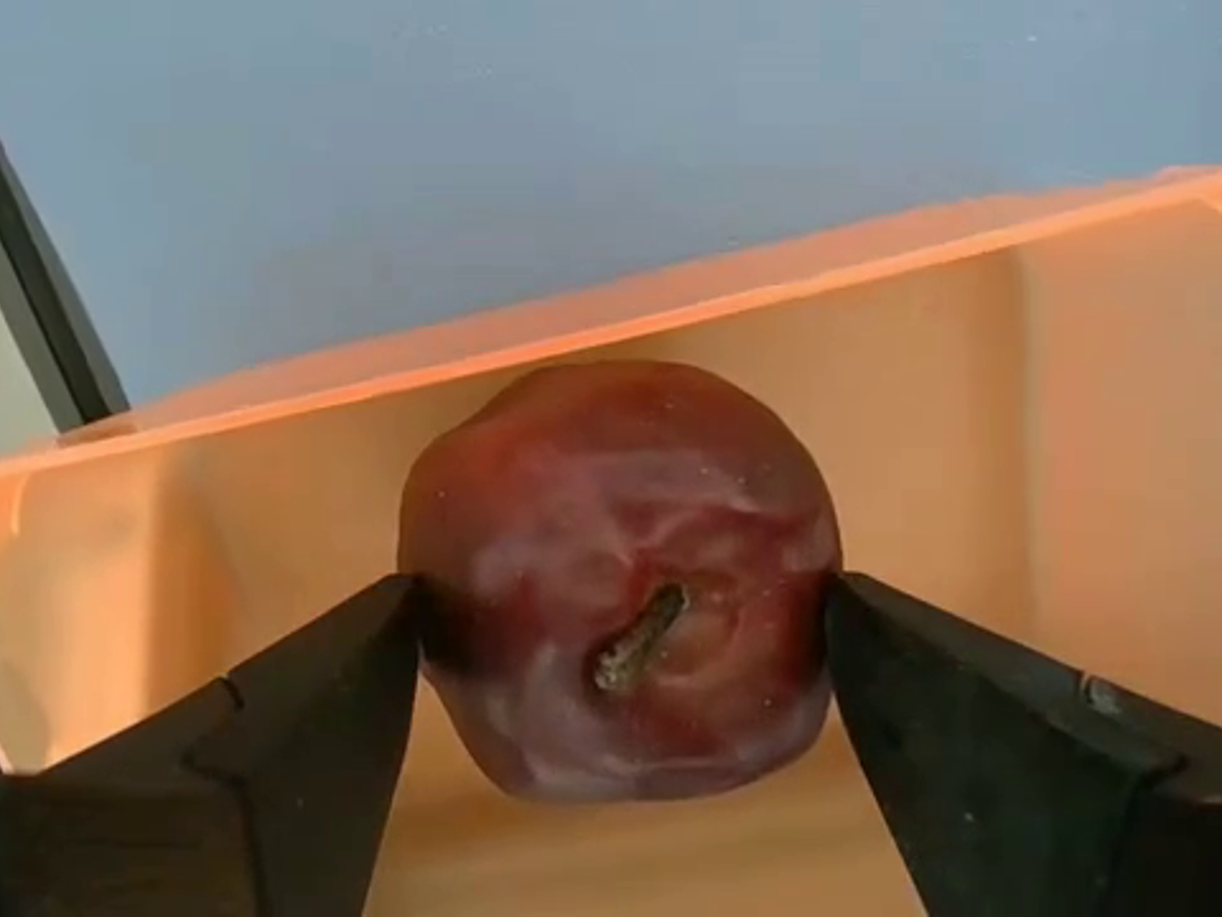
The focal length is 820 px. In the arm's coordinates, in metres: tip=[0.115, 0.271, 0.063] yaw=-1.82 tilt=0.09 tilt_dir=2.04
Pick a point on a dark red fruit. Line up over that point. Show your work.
Dark red fruit: at (617, 574)
Spot straight below the gripper: (619, 599)
Error right in the image ≈ -0.001 m
Error up in the image ≈ 0.010 m
Image right, in the arm's axes = (cos(yaw), sin(yaw)) = (cos(-1.82), sin(-1.82)) = (-0.247, -0.969)
Image up, in the arm's axes = (-sin(yaw), cos(yaw)) = (0.969, -0.247)
Move = error right × image right + error up × image up = -0.001 × (-0.247, -0.969) + 0.010 × (0.969, -0.247) = (0.010, -0.002) m
Goal = tip + move = (0.115, 0.271) + (0.010, -0.002) = (0.125, 0.269) m
Length of the move = √(0.010² + (-0.002)²) = 0.010 m
Lined up before moving (within 0.02 m)? 0.010 < 0.02, so yes
